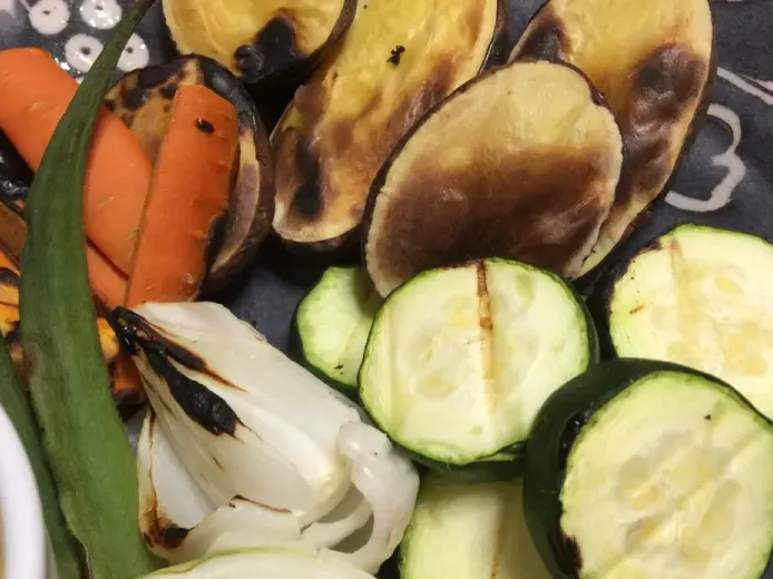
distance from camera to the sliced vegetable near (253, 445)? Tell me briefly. The sliced vegetable near (253, 445) sits about 0.258 meters away.
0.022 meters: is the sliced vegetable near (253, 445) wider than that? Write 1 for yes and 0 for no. 1
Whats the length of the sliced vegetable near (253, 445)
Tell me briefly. It measures roughly 0.066 meters.
